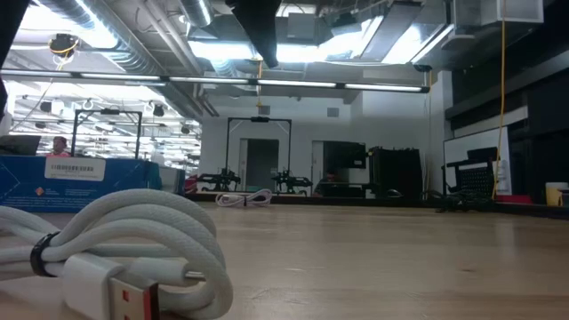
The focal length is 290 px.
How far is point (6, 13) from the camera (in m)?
0.37
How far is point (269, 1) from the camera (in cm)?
30.8
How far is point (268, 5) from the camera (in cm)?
32.1
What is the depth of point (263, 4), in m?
0.31
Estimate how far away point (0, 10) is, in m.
0.36
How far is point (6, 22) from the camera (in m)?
0.37
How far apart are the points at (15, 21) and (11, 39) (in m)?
0.02
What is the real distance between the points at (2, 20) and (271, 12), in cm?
34.7
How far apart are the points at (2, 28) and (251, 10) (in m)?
0.33
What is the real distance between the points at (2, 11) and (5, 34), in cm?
2.7
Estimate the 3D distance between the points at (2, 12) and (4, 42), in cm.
3.7
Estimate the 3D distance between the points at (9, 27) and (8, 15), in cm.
1.4
